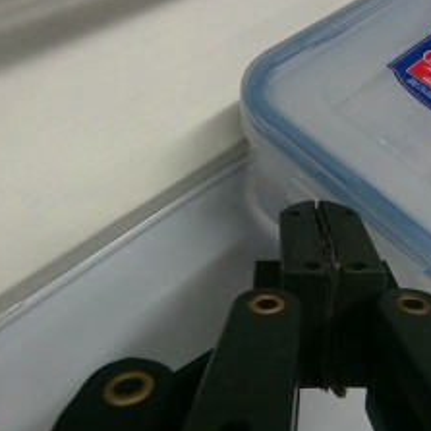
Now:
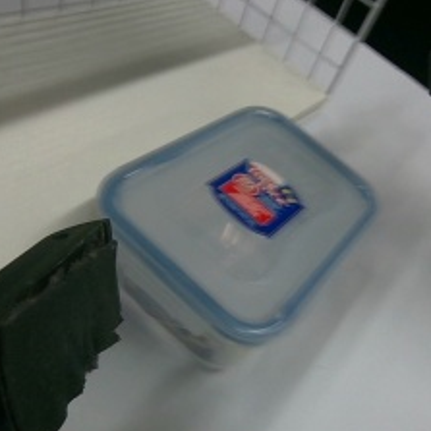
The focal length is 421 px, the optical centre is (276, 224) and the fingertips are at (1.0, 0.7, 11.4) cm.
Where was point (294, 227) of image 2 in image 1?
out of view
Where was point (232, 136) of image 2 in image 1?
[410, 3]
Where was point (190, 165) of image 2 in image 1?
[360, 42]
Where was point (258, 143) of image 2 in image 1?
out of view
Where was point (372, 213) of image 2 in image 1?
out of view
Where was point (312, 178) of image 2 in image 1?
out of view
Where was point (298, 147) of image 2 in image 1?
out of view
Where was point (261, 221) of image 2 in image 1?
out of view
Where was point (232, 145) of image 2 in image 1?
[413, 15]
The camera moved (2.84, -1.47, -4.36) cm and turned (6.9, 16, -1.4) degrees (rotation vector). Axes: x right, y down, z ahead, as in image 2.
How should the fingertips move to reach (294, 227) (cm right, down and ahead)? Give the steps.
Match in image 1: out of view, so can't triangulate
Depth ~ 18.6 cm
Right of the camera = (x - centre x) * depth / focal length = (294 - 276) * 18.6 / 421 = 0.8 cm
Down from the camera = (y - centre y) * depth / focal length = (227 - 224) * 18.6 / 421 = 0.1 cm
From the fingertips = (right, down, depth) - fingertips = (0.8, 0.1, 18.6) - (1.0, 0.7, 11.4) = (-0.2, -0.6, 7.2) cm
Between the fingers? no
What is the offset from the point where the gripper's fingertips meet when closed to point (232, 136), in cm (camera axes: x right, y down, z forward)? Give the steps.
Match in image 1: (410, 3)
Lens distortion: small
With the camera's turn undone = (410, 3) rotated by (-6.9, -16, 1.4) degrees = (289, 74)
Shift in y = 74 - 136 = -62 px
Pixels from centre = 74 - 224 = -150 px
Depth = (focal length * move down - pixels from centre * move ahead) / shift = (421 * (-1.47) - (-150) * (-4.36)) / (-62) = (-618.87 - 654) / (-62) = -1272.87 / (-62) = 20.5 cm
Right of the camera = (x - centre x) * depth / focal length = (232 - 276) * 20.5 / 421 = -2.1 cm
Down from the camera = (y - centre y) * depth / focal length = (136 - 224) * 20.5 / 421 = -4.3 cm
From the fingertips = (right, down, depth) - fingertips = (-2.1, -4.3, 20.5) - (1.0, 0.7, 11.4) = (-3.1, -5.0, 9.1) cm
Between the fingers? no
